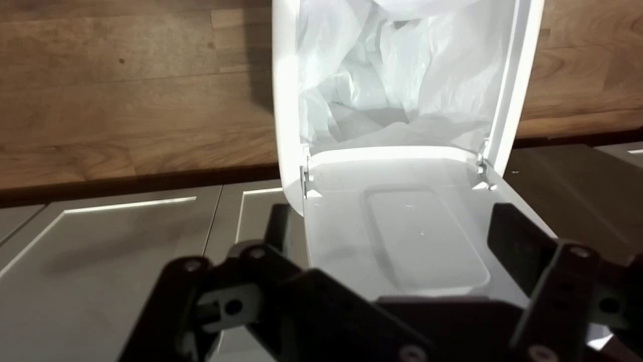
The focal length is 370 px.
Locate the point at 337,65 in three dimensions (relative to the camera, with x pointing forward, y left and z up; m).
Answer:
(0.540, -0.021, 0.171)

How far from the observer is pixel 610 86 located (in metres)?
1.133

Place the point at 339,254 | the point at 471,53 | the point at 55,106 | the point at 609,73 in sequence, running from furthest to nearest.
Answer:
the point at 609,73 > the point at 55,106 > the point at 471,53 > the point at 339,254

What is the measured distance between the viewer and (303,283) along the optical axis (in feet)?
0.304

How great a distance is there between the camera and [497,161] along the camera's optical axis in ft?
1.646

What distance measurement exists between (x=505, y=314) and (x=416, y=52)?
0.629m

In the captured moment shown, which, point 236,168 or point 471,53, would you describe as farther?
point 236,168

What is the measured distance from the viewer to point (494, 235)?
0.157m

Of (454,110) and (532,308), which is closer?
(532,308)

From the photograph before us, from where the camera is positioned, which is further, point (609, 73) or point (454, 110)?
point (609, 73)

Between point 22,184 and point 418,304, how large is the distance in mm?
1272

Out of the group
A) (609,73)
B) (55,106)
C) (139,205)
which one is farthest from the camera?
(609,73)

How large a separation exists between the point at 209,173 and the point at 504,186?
0.836 meters

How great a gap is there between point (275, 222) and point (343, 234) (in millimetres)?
289

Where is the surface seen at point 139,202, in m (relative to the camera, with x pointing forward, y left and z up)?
(0.898, 0.448, -0.051)

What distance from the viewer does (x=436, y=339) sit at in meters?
0.083

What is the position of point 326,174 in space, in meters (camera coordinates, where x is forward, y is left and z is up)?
(0.510, -0.004, 0.010)

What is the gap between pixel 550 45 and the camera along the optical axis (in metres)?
1.054

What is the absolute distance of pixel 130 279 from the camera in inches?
25.23

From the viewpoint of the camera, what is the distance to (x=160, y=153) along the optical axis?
1.044m

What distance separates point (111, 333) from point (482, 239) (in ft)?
1.718

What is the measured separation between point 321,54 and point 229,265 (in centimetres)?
40.8

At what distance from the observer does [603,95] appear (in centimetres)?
114.3
